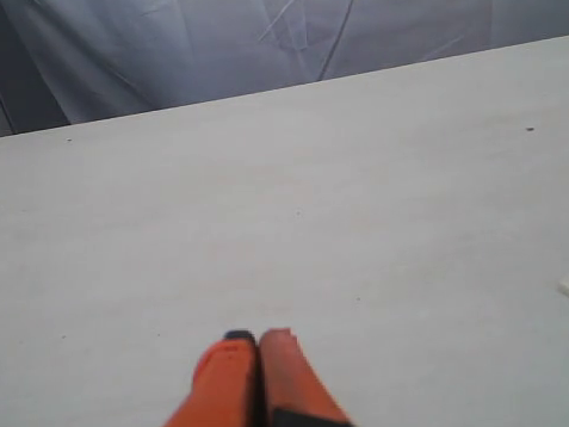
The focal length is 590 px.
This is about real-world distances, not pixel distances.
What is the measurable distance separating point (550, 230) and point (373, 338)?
0.156 metres

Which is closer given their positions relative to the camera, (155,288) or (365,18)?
(155,288)

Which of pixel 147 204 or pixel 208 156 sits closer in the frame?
pixel 147 204

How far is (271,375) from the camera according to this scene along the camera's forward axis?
0.096m

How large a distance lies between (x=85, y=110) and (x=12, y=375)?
667 millimetres

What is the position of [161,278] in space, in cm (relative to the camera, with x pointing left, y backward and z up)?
(8.9, -42.1, -4.7)

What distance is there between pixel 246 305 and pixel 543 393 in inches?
7.00

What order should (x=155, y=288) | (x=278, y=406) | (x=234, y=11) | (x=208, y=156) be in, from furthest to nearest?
(x=234, y=11) → (x=208, y=156) → (x=155, y=288) → (x=278, y=406)

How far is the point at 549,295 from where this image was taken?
36.6 cm

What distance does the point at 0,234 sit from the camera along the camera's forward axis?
1.624 ft

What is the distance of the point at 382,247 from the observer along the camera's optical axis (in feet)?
1.382

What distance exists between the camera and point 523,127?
539mm

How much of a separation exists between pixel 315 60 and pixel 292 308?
0.515m

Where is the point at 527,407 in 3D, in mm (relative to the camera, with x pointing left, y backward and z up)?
(-122, -304, -97)

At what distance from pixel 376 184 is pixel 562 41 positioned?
358mm

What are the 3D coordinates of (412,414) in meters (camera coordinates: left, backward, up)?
(-0.065, -0.308, -0.103)

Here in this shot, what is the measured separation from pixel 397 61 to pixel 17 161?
0.514 m

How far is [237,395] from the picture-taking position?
8.9cm

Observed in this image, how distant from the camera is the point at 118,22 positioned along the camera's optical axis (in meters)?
0.800

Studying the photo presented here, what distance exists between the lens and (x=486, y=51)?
0.695 meters

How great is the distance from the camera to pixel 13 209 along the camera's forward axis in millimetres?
527

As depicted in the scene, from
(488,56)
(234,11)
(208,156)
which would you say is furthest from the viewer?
(234,11)

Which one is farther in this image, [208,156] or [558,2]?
[558,2]
